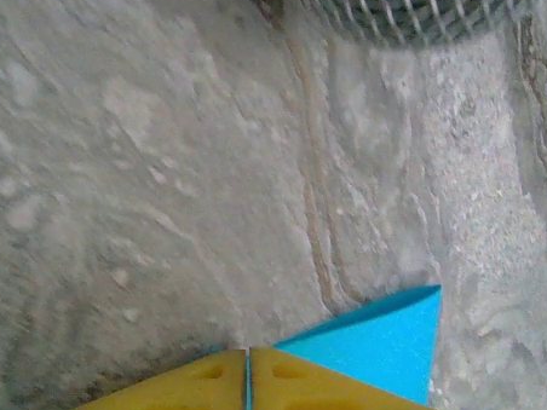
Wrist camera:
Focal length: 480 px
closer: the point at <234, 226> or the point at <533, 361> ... point at <234, 226>
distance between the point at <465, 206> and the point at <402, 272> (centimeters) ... 3.7
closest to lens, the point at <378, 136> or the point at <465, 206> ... point at <378, 136>
